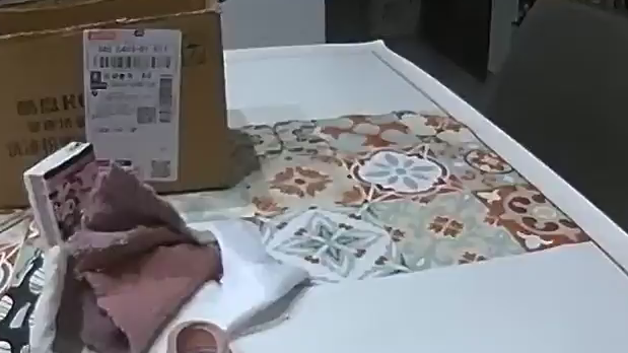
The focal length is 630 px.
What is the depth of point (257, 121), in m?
0.654
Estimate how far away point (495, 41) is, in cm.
281.3
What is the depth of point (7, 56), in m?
0.438
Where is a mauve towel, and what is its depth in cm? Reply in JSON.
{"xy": [141, 263], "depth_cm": 38.6}
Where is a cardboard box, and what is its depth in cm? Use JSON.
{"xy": [6, 66], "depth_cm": 44.2}
